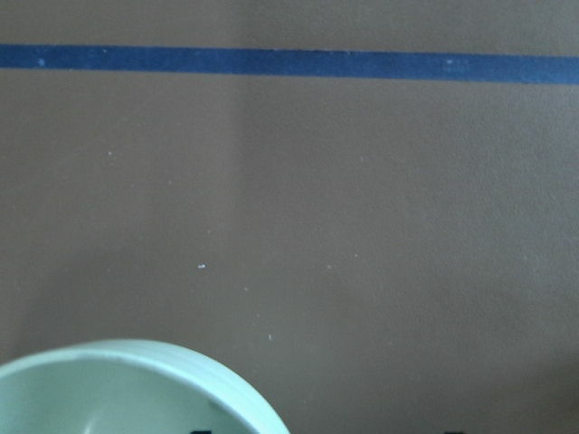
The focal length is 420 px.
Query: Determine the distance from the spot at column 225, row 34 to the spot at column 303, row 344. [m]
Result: 0.127 m.
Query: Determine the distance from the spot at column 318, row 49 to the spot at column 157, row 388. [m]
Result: 0.148 m.
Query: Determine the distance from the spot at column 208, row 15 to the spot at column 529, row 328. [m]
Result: 0.175 m.
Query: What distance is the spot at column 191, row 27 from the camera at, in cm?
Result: 16.7 cm.
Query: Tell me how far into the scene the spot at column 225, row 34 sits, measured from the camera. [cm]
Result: 16.6 cm.
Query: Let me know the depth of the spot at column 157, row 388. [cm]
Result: 16.6 cm.
